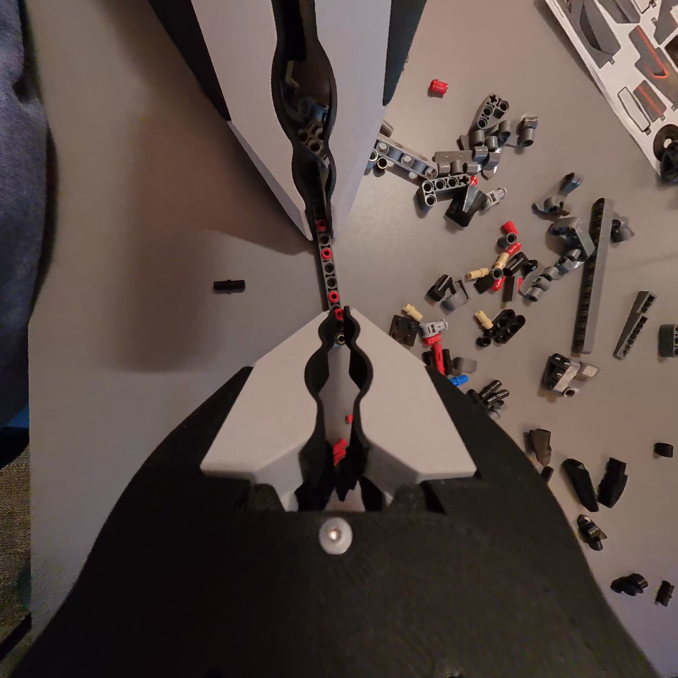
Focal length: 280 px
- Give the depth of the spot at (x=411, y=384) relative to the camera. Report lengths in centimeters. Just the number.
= 8.7
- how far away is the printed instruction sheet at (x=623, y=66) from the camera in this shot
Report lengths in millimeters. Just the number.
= 189
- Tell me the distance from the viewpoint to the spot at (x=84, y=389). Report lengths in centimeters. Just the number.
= 15.0
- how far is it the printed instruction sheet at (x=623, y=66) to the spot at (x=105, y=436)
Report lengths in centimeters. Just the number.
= 39.3
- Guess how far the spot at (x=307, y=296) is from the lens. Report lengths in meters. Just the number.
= 0.166
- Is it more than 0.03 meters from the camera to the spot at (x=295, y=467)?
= Yep
